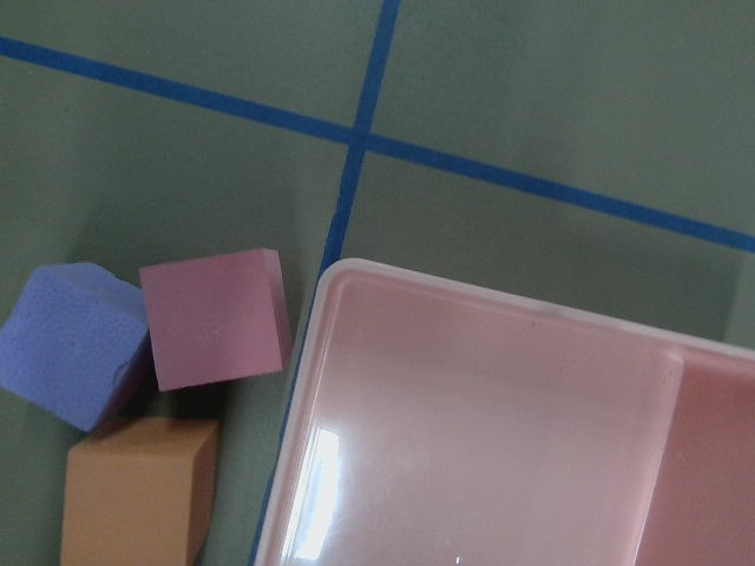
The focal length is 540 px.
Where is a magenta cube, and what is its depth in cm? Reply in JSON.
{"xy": [216, 309], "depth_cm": 26.2}
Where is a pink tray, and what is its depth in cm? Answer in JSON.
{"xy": [473, 427], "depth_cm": 33.2}
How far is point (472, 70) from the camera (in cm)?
32.2
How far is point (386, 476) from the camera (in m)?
0.331
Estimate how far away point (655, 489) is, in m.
0.341
